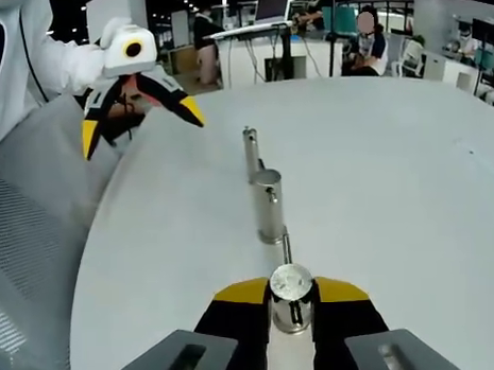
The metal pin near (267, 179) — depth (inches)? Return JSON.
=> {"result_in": 6.0}
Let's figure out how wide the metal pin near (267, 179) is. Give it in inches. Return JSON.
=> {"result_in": 0.8}
